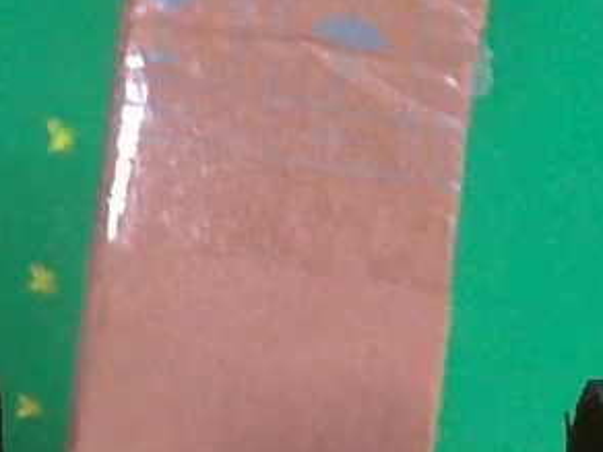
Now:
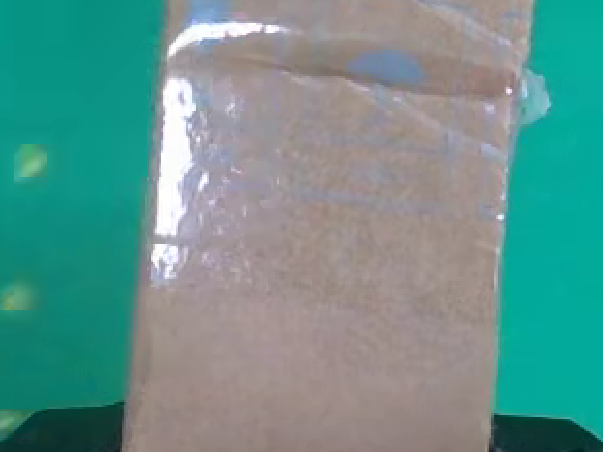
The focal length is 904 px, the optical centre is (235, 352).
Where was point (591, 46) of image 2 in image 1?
out of view
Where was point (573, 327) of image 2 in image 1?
out of view
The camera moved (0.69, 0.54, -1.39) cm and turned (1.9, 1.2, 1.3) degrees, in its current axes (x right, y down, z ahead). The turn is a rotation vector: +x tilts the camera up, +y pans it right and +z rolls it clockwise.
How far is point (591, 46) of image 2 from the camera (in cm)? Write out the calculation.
In image 1: out of view, so can't triangulate
Depth by eye: about 41.8 cm
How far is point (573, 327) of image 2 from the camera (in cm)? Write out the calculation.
In image 1: out of view, so can't triangulate
Depth by eye: about 41.5 cm
